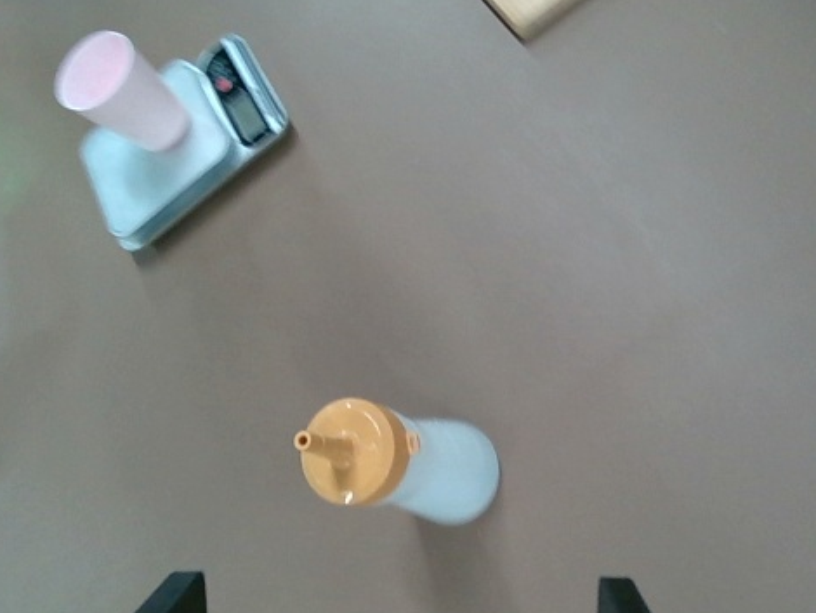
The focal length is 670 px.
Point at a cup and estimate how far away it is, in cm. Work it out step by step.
Pixel: (118, 89)
Endpoints: (106, 128), (145, 59)
Span in the image = sqrt((145 - 106)**2 + (128 - 59)**2) = 79 px
Real span ~ 6.7 cm
Depth = focal length * real span / span in the image = 670 * 6.7 / 79 = 56.8 cm
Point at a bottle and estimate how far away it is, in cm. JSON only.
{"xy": [396, 464], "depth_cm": 32.7}
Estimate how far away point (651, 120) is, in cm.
49.7
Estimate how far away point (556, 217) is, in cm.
50.3
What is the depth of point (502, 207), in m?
0.523
